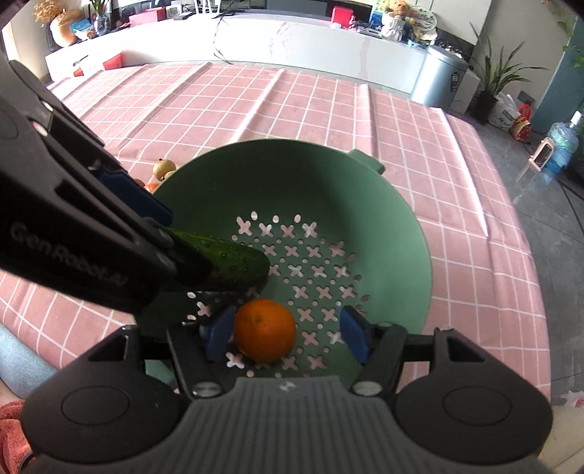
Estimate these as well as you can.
Tell me the distance from the viewpoint to the orange at pixel (264, 330). [inches]
Estimated at 6.6 inches.
Identify the one closer to the camera: point (333, 343) or point (405, 44).
Point (333, 343) is closer to the camera.
what's the real distance point (333, 343) to the orange at pixel (264, 330)
[inches]
It comes to 2.7 inches.
Let me know the depth of point (294, 190). [inches]
9.4 inches from the camera.
Distance of point (367, 118) from the lens? [inches]
Its depth is about 15.3 inches.
Roughly how much farther back than point (216, 159) is point (409, 193)? [inches]
Point (409, 193) sits 4.1 inches further back.
